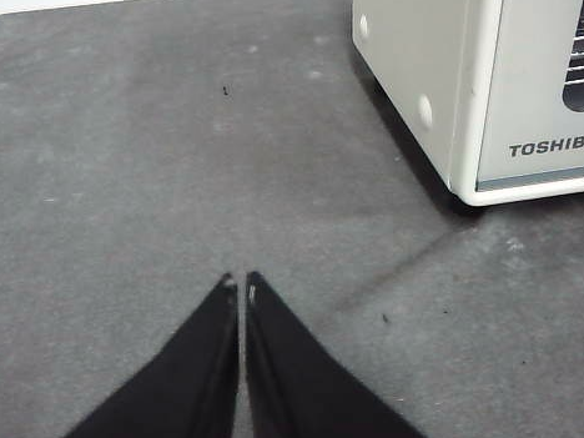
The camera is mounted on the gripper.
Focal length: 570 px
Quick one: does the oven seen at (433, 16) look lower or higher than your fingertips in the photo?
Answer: higher
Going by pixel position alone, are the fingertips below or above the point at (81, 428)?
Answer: above
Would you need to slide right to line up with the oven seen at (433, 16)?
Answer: yes
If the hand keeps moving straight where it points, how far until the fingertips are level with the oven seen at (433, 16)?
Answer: approximately 161 millimeters
